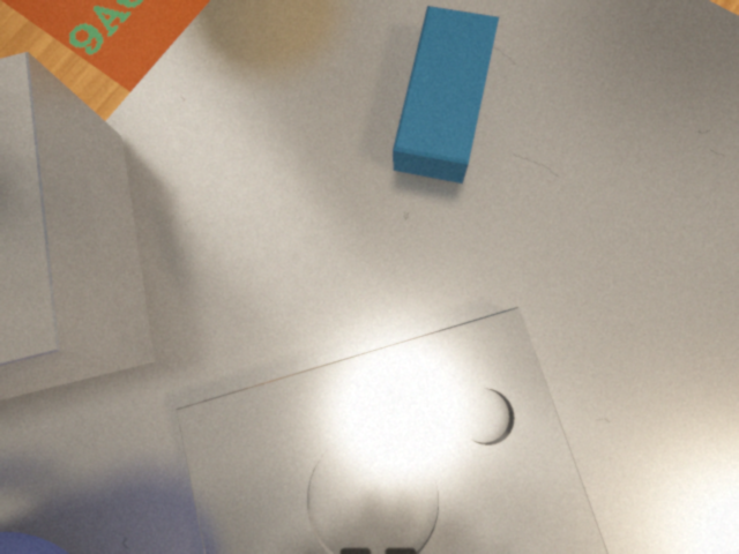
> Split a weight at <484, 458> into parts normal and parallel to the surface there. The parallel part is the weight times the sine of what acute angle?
0°
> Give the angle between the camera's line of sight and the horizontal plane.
77°
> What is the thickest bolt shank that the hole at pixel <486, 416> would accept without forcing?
1.6 centimeters
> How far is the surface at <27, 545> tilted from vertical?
4°
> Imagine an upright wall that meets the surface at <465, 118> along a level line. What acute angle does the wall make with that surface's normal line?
0°
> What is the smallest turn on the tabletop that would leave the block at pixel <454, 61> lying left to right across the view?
77°
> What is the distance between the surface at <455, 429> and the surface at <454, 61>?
11.9 centimeters
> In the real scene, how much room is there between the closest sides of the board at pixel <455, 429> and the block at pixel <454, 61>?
4.8 centimeters
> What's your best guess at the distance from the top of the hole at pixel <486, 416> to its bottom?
0.9 centimeters
